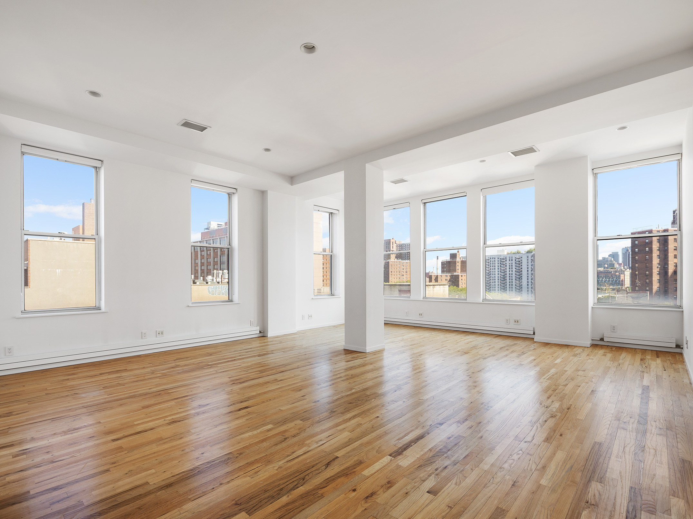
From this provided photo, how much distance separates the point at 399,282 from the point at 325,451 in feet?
21.5

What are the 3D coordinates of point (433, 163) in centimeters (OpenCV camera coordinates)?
(129, -142, 523)

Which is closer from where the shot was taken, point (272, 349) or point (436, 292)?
point (272, 349)

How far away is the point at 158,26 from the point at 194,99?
43.2 inches

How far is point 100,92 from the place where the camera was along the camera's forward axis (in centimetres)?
350

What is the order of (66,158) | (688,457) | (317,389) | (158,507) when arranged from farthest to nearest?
(66,158) > (317,389) > (688,457) > (158,507)

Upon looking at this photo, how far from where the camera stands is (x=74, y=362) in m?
4.57

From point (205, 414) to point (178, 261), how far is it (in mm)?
3395

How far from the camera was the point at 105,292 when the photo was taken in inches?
192

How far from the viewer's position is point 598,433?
248 cm

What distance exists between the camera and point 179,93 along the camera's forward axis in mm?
3546

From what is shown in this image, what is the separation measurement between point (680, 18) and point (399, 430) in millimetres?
3538

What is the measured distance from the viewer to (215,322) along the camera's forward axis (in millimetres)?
6111

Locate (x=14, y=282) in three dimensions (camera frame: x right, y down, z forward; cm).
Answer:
(-396, 27, 424)

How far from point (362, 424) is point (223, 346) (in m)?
3.83

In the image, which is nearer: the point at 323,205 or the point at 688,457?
the point at 688,457

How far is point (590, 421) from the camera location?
106 inches

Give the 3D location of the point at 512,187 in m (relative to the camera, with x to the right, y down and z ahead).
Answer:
(3.21, -1.40, 6.83)

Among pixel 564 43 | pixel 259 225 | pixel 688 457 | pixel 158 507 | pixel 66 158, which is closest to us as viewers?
pixel 158 507

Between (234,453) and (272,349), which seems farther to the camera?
(272,349)

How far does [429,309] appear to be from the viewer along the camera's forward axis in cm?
780

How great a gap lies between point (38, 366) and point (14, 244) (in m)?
1.50

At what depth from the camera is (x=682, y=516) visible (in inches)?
63.0
